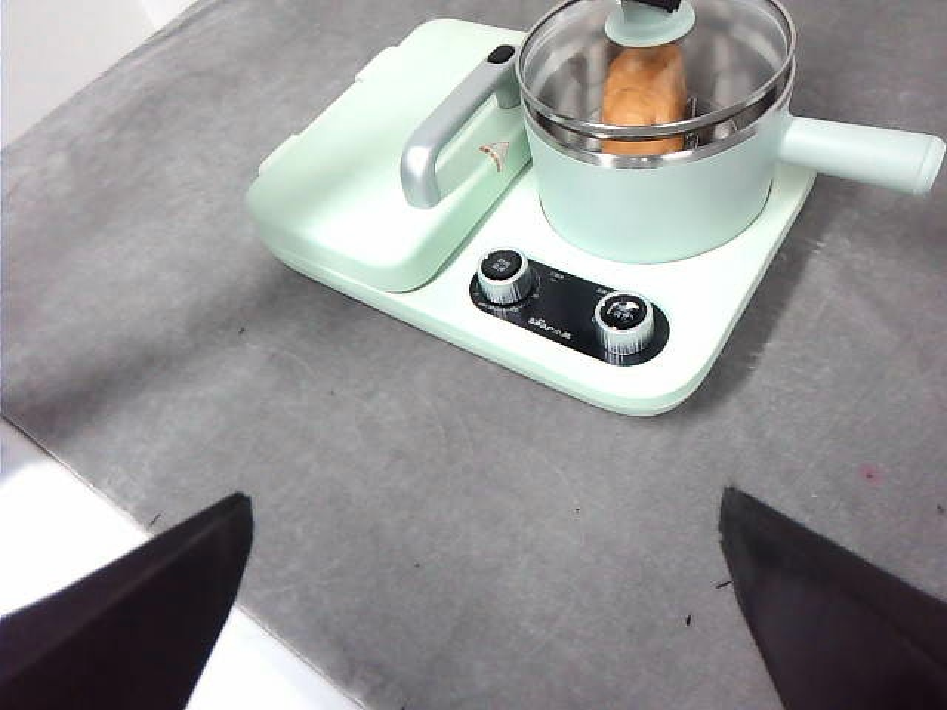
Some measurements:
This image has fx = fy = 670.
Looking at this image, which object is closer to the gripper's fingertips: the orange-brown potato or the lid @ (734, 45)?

the orange-brown potato

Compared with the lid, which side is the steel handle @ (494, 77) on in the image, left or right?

left

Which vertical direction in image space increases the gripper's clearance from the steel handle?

down

